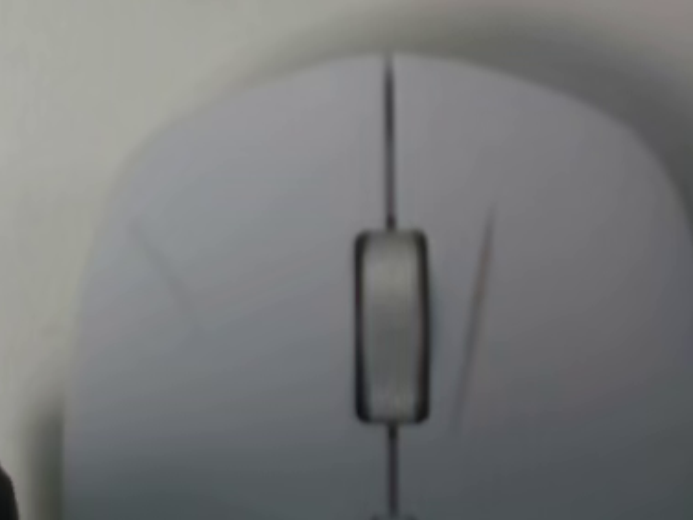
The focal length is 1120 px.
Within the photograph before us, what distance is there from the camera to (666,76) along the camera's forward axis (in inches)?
4.73

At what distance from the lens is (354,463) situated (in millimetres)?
104

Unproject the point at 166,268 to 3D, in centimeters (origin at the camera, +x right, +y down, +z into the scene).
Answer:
(-1.7, 0.1, 10.6)

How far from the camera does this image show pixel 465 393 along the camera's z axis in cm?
10.4

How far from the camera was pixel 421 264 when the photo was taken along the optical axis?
0.341 ft

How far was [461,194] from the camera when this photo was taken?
0.105m

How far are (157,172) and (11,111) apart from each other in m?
0.024

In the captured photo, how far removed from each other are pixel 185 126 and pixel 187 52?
0.047 ft

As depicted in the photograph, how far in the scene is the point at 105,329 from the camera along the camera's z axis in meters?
0.106

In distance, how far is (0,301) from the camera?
12.9 cm

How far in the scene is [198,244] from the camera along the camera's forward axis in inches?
4.17

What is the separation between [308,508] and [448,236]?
0.028 meters

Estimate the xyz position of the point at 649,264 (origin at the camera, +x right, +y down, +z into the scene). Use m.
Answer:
(0.029, 0.000, 0.107)

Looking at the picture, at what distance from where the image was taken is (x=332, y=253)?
10.5 cm

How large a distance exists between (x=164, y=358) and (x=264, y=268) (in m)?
0.013

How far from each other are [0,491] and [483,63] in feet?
0.214

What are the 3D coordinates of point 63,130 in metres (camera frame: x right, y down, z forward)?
(-0.031, -0.014, 0.122)
